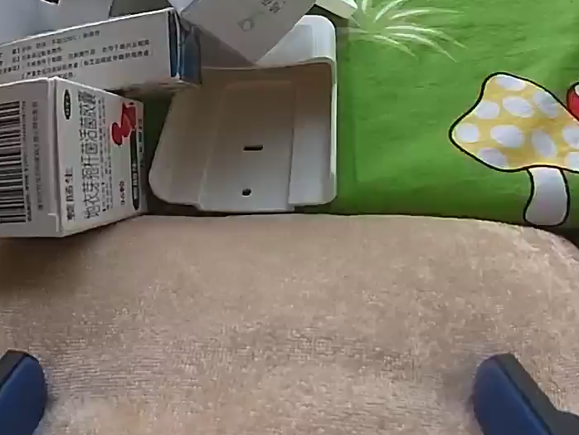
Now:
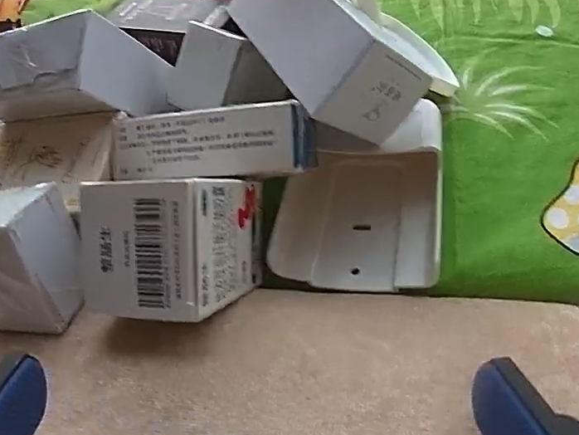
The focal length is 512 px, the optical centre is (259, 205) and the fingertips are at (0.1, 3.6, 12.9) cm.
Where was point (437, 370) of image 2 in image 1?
[336, 285]
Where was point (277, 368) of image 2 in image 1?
[152, 290]
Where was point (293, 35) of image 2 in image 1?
out of view
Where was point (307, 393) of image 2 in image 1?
[184, 315]
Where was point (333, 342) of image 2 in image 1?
[216, 259]
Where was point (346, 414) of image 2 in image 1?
[229, 336]
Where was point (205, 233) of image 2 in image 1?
[69, 137]
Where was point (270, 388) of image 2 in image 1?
[144, 313]
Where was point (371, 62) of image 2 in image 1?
out of view
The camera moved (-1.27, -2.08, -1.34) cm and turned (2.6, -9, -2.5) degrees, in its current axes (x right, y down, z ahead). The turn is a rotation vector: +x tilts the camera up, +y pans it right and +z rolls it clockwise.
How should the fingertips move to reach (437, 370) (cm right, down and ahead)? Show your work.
In image 1: (336, 285)
Lens distortion: too large to triangulate
Estimated depth ≈ 12.8 cm
Right of the camera ≈ 4.8 cm
Down from the camera ≈ 4.5 cm
From the fingertips = (right, down, depth) − fingertips = (4.8, 4.5, 12.8) − (0.1, 3.6, 12.9) = (4.7, 0.9, -0.1) cm
Is that point where the fingertips would close? maybe
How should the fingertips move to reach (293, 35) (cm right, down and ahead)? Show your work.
In image 1: out of view, so can't triangulate
Estimated depth ≈ 17.9 cm
Right of the camera ≈ 1.2 cm
Down from the camera ≈ -6.2 cm
From the fingertips = (right, down, depth) − fingertips = (1.2, -6.2, 17.9) − (0.1, 3.6, 12.9) = (1.1, -9.8, 5.0) cm
Is that point where the fingertips would close? no
